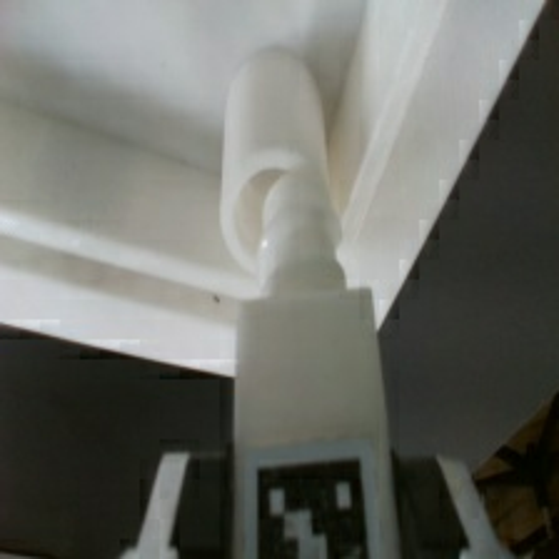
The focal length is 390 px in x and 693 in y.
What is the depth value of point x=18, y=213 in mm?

Approximately 112 mm.

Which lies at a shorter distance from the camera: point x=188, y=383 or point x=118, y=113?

It's point x=118, y=113.

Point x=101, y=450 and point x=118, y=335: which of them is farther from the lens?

Point x=101, y=450 is more distant.

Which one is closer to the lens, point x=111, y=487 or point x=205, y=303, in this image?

The closer one is point x=205, y=303.

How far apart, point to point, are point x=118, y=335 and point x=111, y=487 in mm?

approx 163 mm

